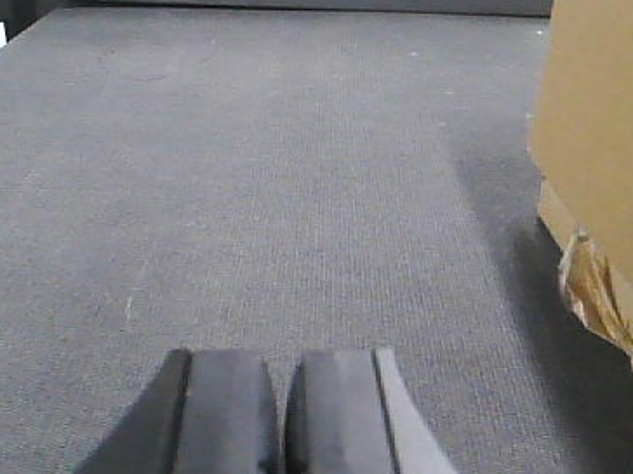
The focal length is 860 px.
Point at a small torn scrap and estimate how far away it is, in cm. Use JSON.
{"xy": [586, 290], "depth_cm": 38.6}
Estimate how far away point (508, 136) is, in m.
0.609
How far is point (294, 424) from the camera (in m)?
0.088
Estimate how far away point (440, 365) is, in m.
0.361
